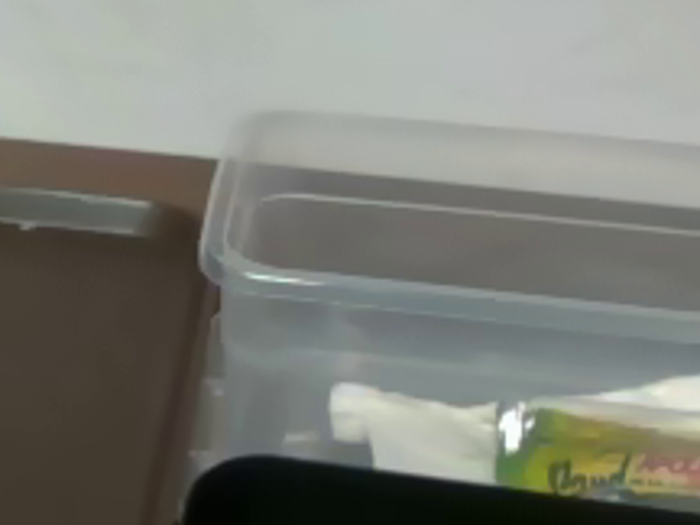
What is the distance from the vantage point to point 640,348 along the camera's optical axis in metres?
0.431

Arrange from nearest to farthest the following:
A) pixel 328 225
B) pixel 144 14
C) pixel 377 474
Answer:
pixel 377 474 → pixel 328 225 → pixel 144 14

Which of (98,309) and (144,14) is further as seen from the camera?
(144,14)

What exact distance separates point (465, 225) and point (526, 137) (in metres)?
0.144

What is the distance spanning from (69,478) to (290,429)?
0.267 ft

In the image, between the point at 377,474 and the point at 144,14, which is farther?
the point at 144,14

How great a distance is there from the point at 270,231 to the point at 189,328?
5.7 centimetres

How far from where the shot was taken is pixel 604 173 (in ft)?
1.529

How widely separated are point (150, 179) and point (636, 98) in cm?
26.4

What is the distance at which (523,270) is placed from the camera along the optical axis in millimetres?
445

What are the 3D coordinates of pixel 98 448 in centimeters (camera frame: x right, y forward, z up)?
(-8.9, 36.4, -6.6)

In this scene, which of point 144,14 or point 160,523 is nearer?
point 160,523

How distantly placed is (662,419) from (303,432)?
0.124 meters

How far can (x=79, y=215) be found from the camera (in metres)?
0.512

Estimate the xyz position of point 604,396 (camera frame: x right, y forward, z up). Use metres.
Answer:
(0.090, 0.398, -0.049)

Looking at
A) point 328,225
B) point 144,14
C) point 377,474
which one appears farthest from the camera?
point 144,14

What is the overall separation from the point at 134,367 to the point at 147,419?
35 mm

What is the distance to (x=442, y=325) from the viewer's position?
389 mm

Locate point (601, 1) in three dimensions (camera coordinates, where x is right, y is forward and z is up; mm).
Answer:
(126, 575, 134)

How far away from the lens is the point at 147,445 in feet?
1.212

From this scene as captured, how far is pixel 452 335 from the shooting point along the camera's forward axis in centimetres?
39.3

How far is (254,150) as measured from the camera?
404 millimetres

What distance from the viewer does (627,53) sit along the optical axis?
23.11 inches
